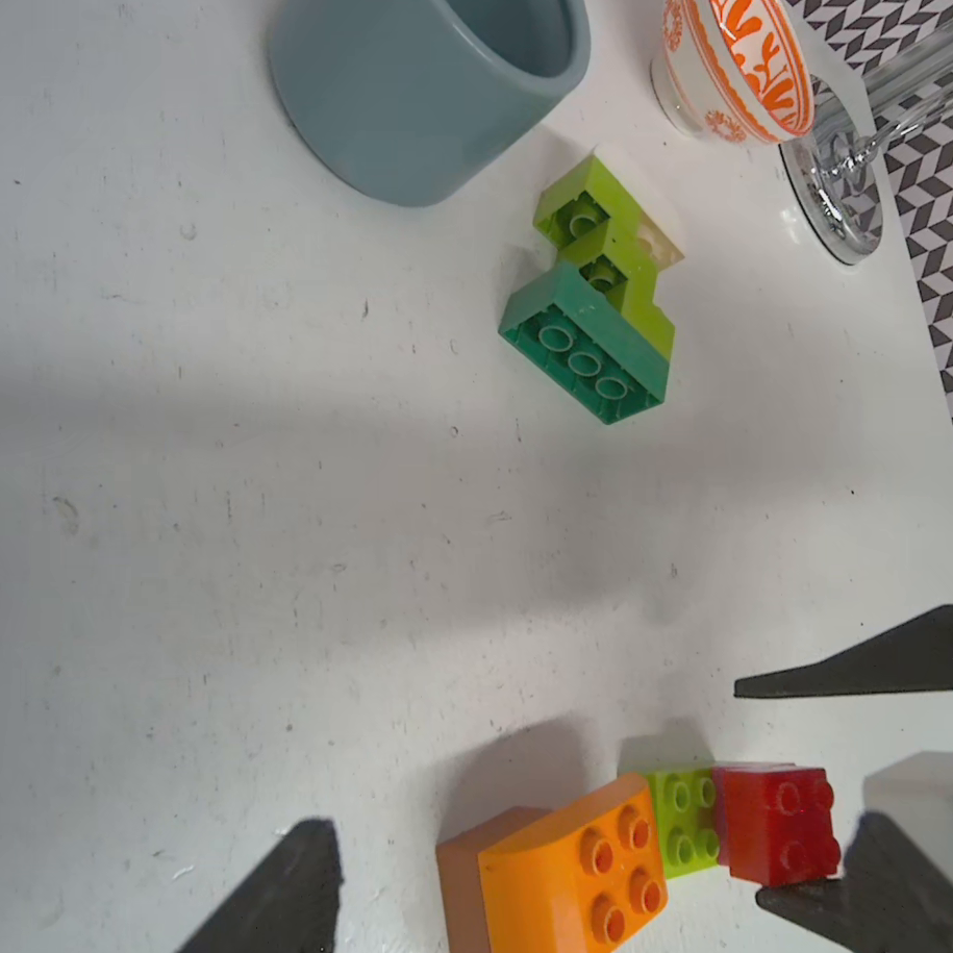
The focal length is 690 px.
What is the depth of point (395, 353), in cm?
23.4
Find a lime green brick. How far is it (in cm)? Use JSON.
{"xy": [681, 791], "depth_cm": 23.3}
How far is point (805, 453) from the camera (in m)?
0.439
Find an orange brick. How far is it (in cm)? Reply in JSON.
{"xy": [571, 877], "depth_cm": 18.7}
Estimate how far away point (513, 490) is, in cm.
25.8
